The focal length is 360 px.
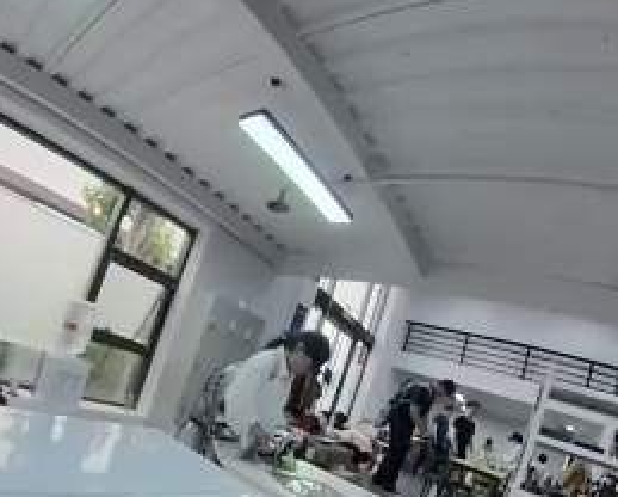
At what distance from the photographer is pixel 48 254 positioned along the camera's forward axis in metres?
2.753

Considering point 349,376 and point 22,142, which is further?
point 349,376

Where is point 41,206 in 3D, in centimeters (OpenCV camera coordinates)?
(-228.0, -50.9, 271.8)

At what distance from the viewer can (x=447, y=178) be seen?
244.0cm

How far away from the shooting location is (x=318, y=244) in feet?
14.719

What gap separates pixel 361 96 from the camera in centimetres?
224.6

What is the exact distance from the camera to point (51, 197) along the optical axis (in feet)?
9.184

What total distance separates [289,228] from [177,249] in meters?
1.295

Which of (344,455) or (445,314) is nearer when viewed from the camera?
(344,455)

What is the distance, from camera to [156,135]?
3.081 metres

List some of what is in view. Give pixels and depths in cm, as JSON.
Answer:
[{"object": "microwave", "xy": [8, 462], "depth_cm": 19.0}]

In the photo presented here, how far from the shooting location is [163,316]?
375.5 cm

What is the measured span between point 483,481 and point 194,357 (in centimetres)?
392.3

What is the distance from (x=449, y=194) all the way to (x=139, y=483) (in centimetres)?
293.0

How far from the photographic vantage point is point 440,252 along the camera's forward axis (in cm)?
369.1

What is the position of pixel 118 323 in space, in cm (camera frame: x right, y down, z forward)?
(-194.1, 69.9, 330.9)

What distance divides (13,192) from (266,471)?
9.821 feet

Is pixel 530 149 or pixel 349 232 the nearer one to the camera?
pixel 530 149
